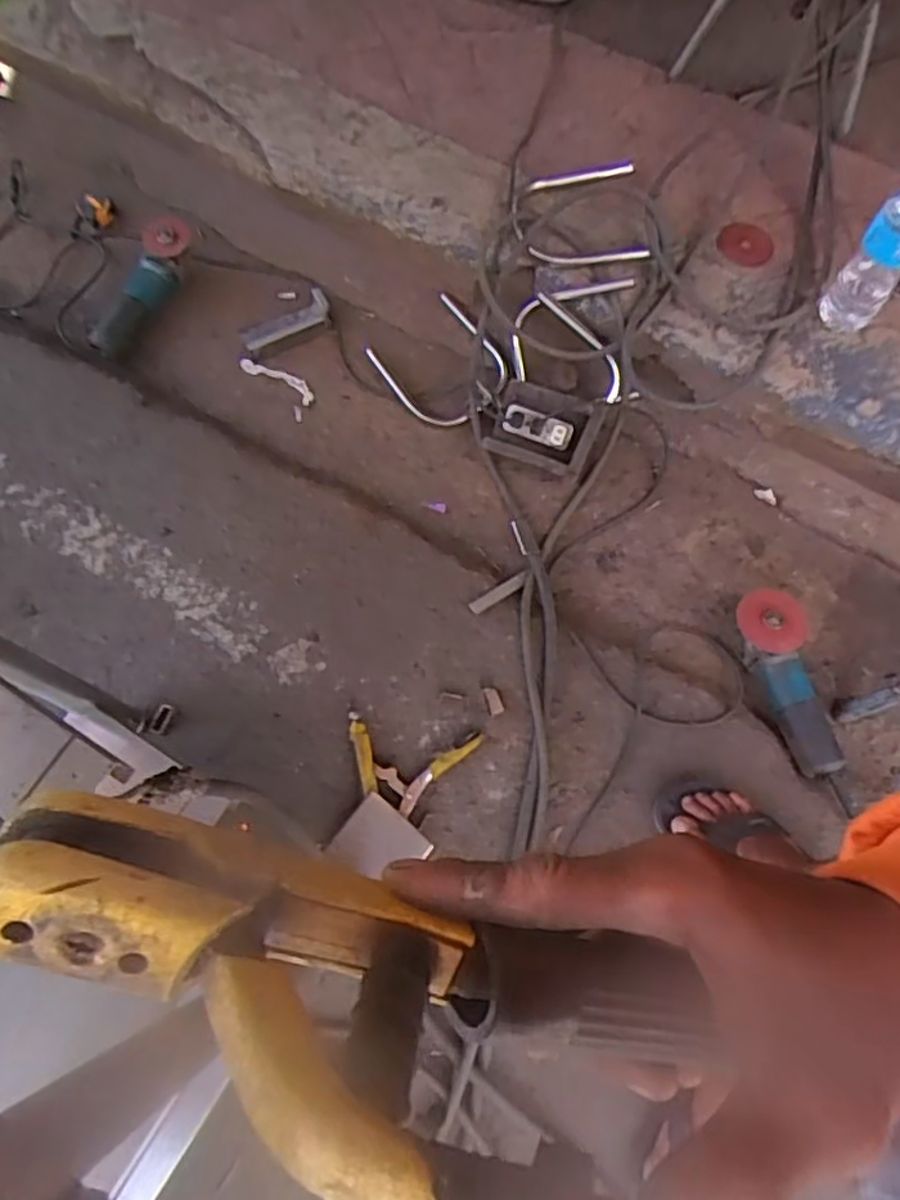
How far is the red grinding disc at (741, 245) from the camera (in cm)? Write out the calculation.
Endpoints: (715, 245), (774, 245)
True size ~ 9.2 cm
Apparent size = 774 - 715 = 59 px
Focal length ~ 750 px
Distance from the camera = focal length * true size / apparent size = 750 * 9.2 / 59 = 116.9 cm
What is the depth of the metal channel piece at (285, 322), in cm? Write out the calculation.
Endpoints: (247, 353), (327, 298)
True size ~ 16.5 cm
Apparent size = sqrt((327 - 247)**2 + (353 - 298)**2) = 97 px
Distance from the camera = focal length * true size / apparent size = 750 * 16.5 / 97 = 127.6 cm
